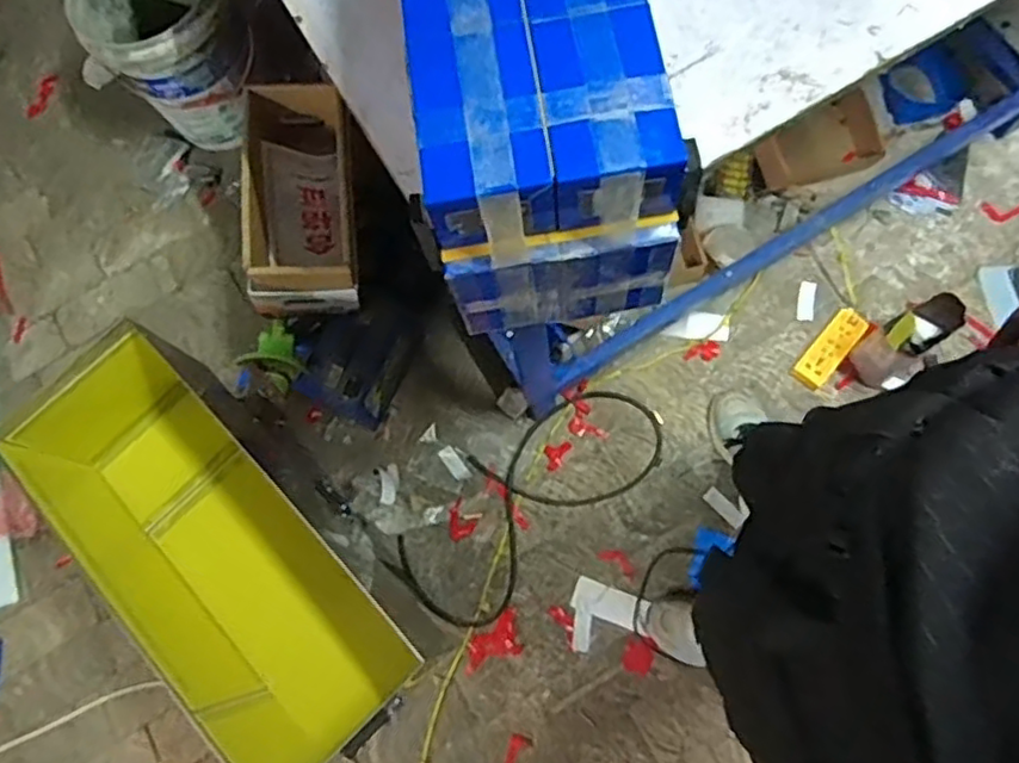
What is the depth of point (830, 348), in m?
1.425
